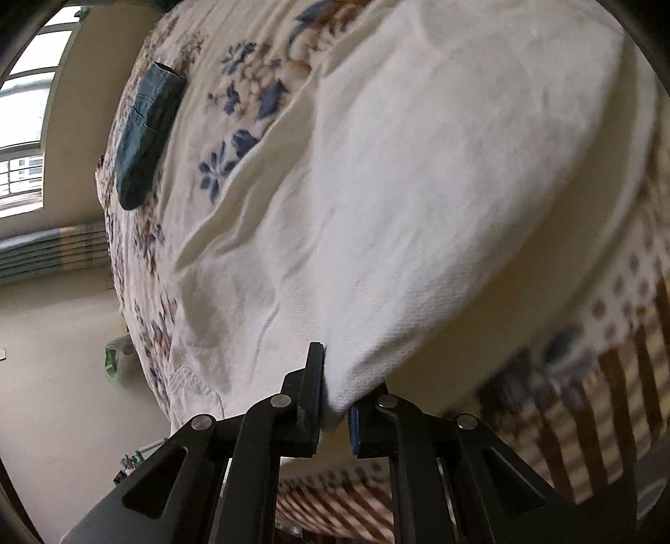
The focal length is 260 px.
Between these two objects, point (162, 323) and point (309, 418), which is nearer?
point (309, 418)

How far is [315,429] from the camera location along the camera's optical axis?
0.240 ft

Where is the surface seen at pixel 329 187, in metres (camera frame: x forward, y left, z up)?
(0.151, 0.002, 0.059)

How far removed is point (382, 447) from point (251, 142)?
258 mm

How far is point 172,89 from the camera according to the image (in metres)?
0.32

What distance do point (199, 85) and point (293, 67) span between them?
24.0cm

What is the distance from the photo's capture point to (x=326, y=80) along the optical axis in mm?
154

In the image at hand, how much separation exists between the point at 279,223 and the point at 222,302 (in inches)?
3.74

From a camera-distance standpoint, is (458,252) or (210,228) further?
(210,228)

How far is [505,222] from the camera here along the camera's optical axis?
79 mm

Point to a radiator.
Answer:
[50, 251]

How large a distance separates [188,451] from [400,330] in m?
0.08

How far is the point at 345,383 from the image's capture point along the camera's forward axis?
92 millimetres

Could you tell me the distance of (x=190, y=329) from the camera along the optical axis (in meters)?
0.24

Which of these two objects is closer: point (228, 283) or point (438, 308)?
point (438, 308)

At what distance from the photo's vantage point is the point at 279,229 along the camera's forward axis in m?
0.18

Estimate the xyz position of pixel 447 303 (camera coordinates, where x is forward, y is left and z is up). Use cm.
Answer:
(8.8, -4.2, -0.7)

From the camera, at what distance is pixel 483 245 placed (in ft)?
0.27
